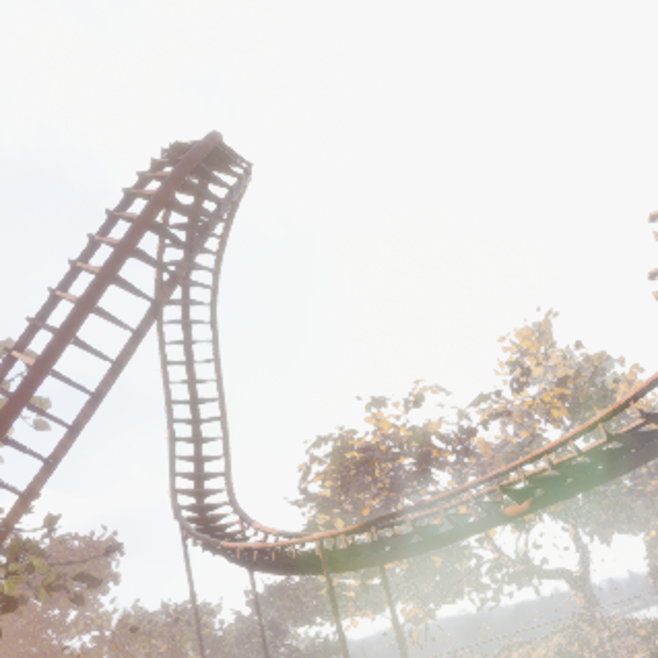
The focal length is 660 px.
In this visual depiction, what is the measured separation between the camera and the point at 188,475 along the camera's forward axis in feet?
90.1

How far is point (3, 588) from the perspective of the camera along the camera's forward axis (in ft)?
63.7

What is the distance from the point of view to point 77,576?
77.4ft

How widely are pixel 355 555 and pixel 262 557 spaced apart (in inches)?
143

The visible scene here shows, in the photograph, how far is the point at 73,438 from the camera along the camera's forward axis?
16.8 m

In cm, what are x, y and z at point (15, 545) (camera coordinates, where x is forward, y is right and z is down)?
(1769, -771, 567)

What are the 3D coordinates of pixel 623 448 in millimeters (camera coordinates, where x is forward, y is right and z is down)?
(13789, 6696, 2716)

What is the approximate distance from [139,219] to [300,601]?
64675 mm

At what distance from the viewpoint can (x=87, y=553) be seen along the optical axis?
69053 mm

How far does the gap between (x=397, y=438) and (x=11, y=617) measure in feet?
138

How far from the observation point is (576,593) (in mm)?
54667

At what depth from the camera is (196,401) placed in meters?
29.4

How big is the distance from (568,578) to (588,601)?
3079 millimetres

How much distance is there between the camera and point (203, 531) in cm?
2467

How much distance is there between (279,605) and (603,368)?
44926 mm

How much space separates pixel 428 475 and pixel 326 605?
32.1m

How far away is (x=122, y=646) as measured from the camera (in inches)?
2475

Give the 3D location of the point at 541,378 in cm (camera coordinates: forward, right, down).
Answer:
(6872, 2322, 559)
